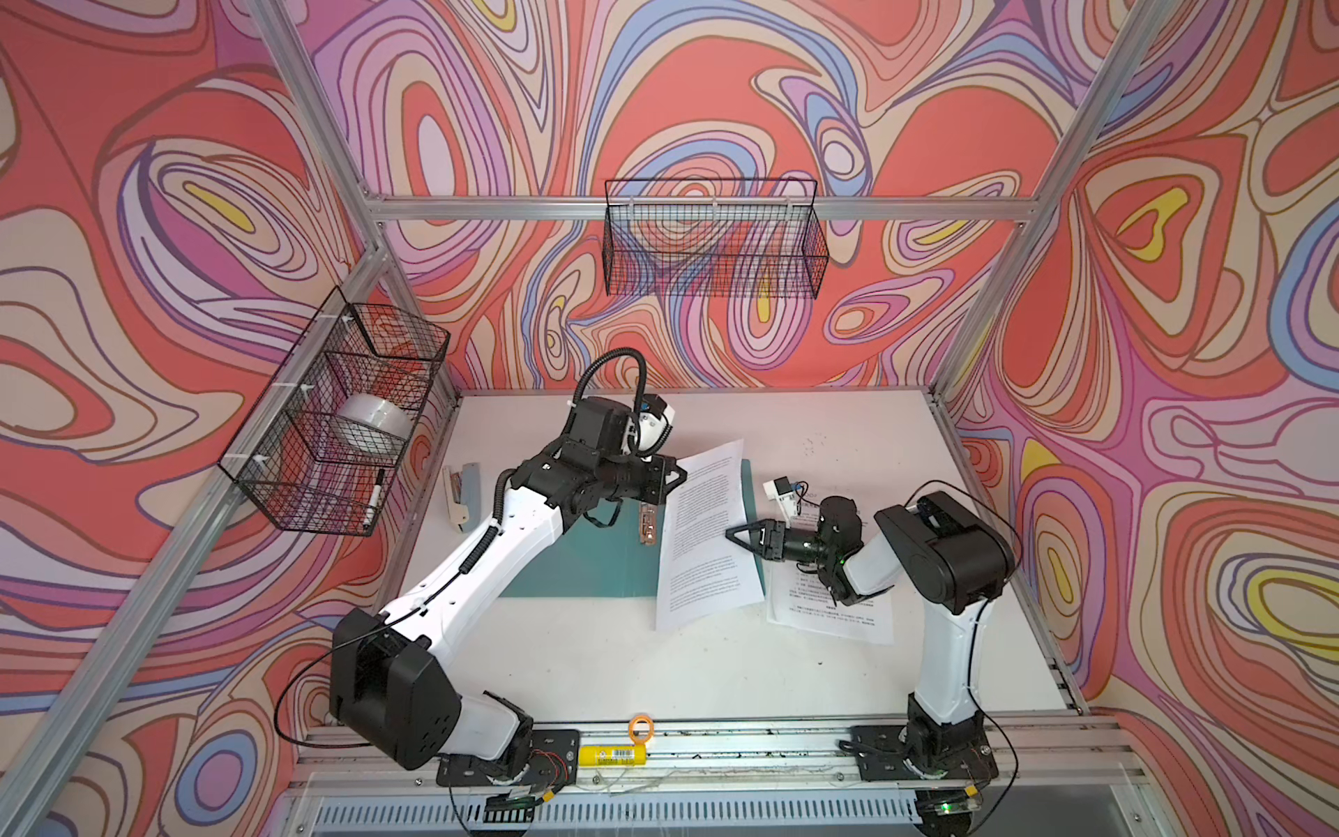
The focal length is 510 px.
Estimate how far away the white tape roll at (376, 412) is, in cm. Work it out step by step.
Physical size ≈ 11.8 cm
Opposite edges: (339, 398), (414, 425)
Apparent size = sqrt((414 - 339)^2 + (425 - 398)^2) = 80 px
Distance = focal length * physical size / apparent size = 510 * 11.8 / 80 = 75.2 cm
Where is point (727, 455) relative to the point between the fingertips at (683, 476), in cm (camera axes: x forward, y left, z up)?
10.8, -7.7, 2.8
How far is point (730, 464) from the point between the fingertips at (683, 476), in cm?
14.2
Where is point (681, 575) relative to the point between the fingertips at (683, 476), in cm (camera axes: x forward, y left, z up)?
7.3, 0.2, -17.1
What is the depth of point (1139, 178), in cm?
74.5
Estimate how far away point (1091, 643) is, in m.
0.83
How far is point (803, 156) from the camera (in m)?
0.89
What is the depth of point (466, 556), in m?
0.47
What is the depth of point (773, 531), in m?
0.86
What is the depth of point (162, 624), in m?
0.53
